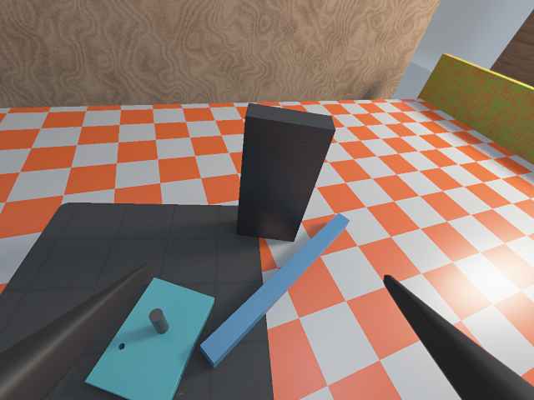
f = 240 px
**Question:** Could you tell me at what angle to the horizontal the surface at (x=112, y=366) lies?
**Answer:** Around 0°

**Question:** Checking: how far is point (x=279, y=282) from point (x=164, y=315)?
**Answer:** Around 0.097 m

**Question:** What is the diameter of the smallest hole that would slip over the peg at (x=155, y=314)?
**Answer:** Around 0.009 m

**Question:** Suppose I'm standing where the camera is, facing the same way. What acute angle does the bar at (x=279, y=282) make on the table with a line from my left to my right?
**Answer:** Around 47°

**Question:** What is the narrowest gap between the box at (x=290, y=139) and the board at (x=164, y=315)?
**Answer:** Around 0.074 m

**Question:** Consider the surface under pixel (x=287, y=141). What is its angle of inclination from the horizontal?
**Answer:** Around 90°

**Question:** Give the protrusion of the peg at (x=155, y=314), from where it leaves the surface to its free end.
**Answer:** Around 0.028 m

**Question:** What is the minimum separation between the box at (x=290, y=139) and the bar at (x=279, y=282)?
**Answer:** Around 0.015 m

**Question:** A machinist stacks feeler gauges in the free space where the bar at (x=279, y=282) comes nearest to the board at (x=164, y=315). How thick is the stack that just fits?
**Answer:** Around 0.006 m

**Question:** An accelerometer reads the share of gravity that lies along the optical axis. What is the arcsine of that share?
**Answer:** Around 45°

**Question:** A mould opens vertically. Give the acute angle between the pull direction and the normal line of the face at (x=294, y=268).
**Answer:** Around 1°

